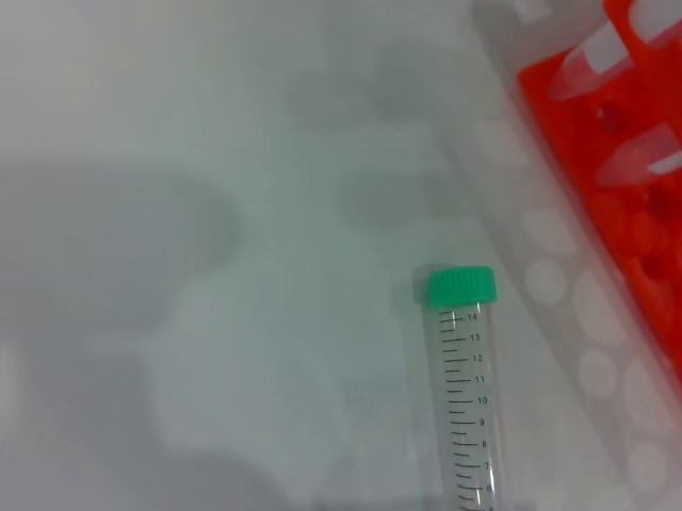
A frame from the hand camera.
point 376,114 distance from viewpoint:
217 millimetres
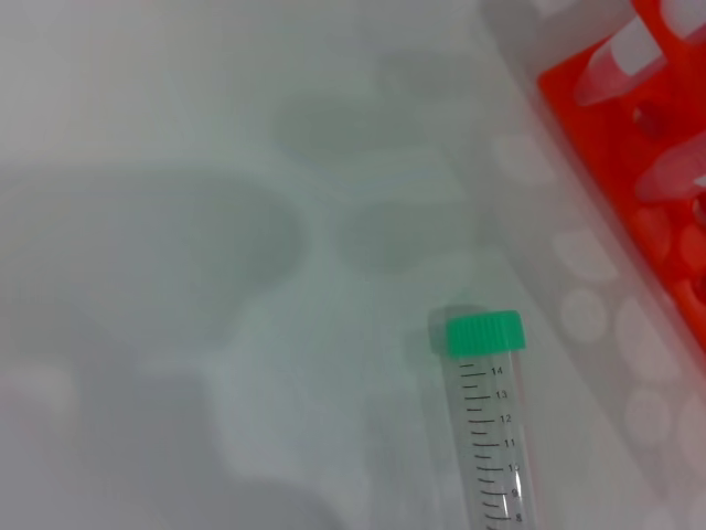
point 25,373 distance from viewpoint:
159 millimetres
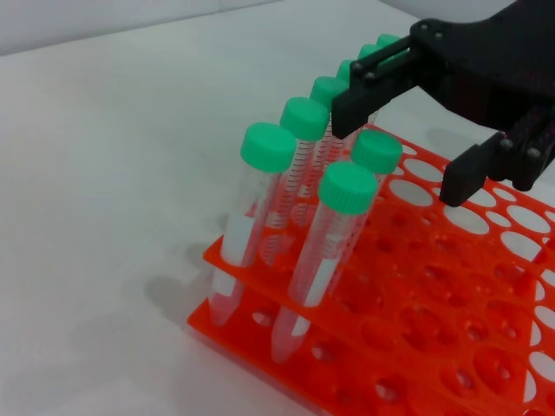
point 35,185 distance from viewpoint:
321 millimetres
